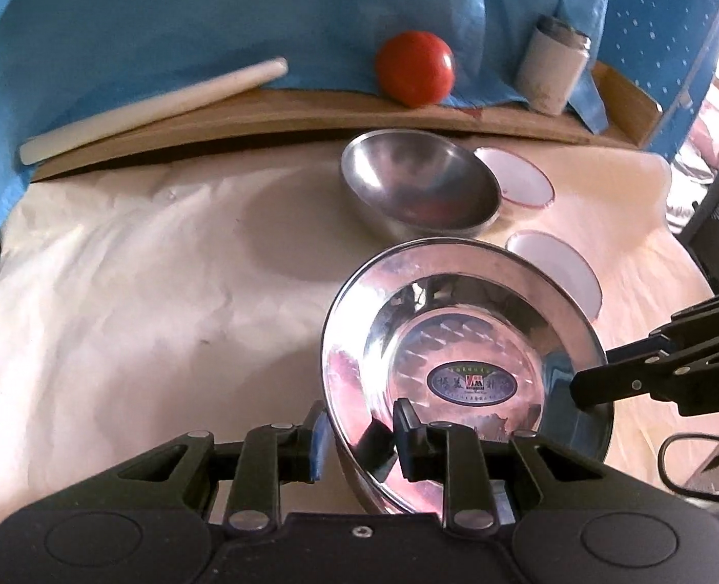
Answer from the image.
> Guess how far point 239,503 is from the lens. (Unit: centimetres) Round it.
Somewhere near 6 cm.
> Guess how far point 456,202 is from the lens. (Unit: centimetres) Round it.
Somewhere near 30 cm.
> Guess how far point 427,177 is from the lens. (Unit: centimetres) Round it.
Somewhere near 31 cm.
> Guess how far point 575,81 is from the lens. (Unit: centimetres) Round it.
Somewhere near 33 cm.
> Guess how far point 650,207 is from the lens. (Unit: centimetres) Round it.
Somewhere near 40 cm.
